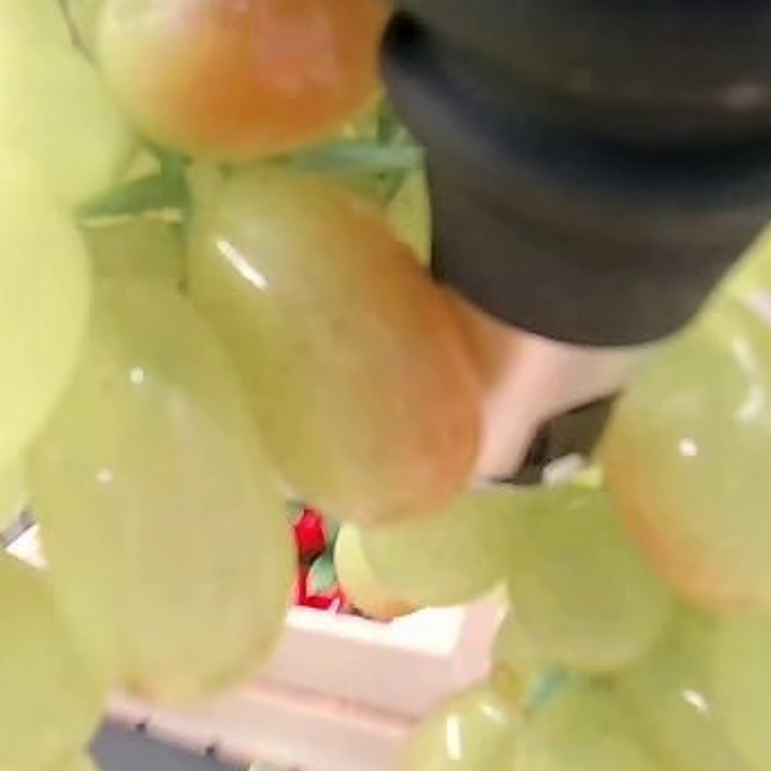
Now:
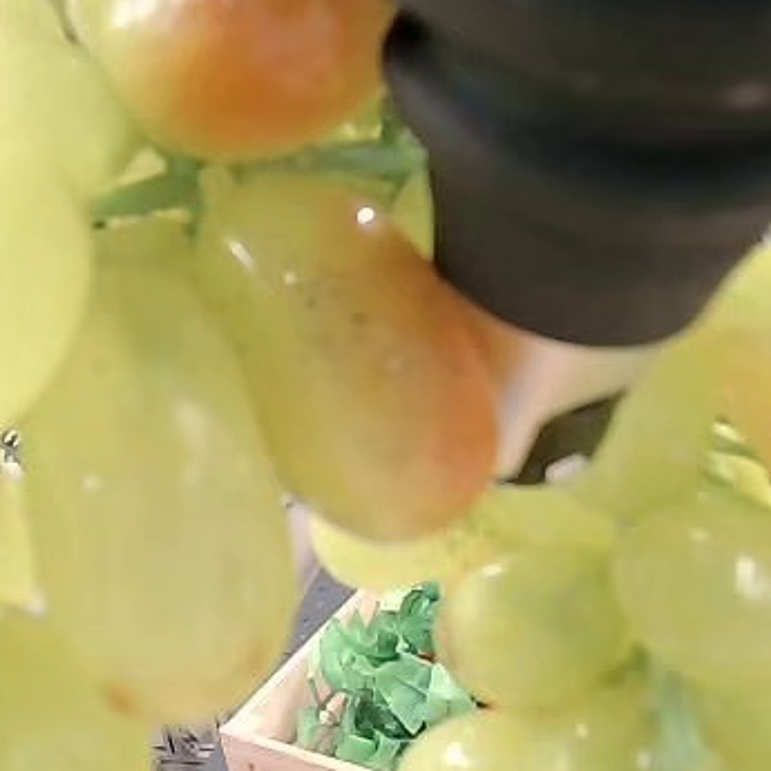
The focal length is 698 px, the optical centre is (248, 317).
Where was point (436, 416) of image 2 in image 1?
moved
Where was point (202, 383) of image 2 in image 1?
moved
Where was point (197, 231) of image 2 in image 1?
moved
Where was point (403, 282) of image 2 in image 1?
moved
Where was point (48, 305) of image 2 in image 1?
moved
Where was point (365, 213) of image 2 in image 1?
moved
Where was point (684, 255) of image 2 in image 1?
on the gripper
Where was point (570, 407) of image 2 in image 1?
on the gripper
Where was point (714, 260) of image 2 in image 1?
on the gripper
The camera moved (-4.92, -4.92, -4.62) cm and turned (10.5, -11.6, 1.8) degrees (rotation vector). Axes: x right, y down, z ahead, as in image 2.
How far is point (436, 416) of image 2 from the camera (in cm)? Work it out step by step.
Match in image 1: it moved, so can't triangulate
Estimated depth ≈ 7.3 cm
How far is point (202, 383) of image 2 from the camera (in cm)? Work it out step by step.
Match in image 1: it moved, so can't triangulate
Estimated depth ≈ 7.6 cm
